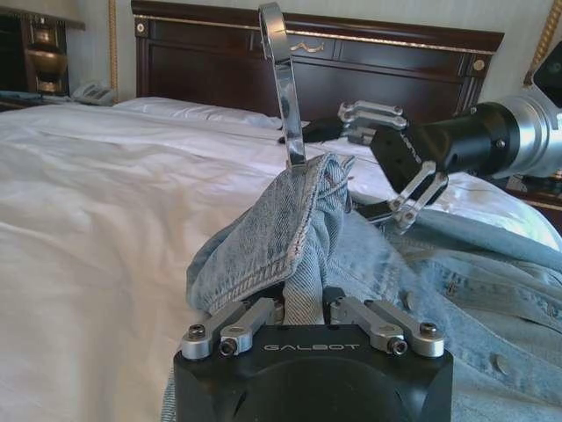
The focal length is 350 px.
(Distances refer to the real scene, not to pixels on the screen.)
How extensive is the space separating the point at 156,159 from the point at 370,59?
133.5 cm

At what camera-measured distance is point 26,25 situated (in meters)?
2.078

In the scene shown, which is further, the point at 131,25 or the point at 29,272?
the point at 131,25

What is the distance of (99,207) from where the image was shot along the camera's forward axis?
0.527m

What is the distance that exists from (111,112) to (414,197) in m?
1.291

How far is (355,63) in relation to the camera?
177.1 centimetres

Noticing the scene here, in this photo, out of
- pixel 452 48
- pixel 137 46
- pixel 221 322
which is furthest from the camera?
pixel 137 46

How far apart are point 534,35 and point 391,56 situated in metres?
0.625

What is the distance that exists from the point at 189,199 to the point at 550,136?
553 millimetres

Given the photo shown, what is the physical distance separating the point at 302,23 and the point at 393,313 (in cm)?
190.8

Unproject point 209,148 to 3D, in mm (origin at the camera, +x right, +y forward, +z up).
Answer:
(-209, 984, 196)

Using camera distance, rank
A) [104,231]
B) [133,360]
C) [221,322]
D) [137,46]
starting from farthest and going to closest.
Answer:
[137,46], [104,231], [133,360], [221,322]

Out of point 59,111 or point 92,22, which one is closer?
point 59,111

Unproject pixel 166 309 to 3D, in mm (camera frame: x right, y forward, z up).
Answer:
(-125, 370, -98)

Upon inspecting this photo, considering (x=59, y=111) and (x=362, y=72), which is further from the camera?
(x=362, y=72)

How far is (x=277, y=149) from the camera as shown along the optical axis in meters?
1.004

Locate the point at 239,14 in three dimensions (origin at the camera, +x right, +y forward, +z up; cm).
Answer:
(-23.3, 183.6, 108.4)

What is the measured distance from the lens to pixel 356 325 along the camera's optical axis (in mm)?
143

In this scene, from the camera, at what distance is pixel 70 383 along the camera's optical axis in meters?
0.257

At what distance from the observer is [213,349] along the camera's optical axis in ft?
0.417

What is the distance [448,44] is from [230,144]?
4.169ft

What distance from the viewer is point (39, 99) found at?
1.867 metres

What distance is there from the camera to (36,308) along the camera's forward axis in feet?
1.033
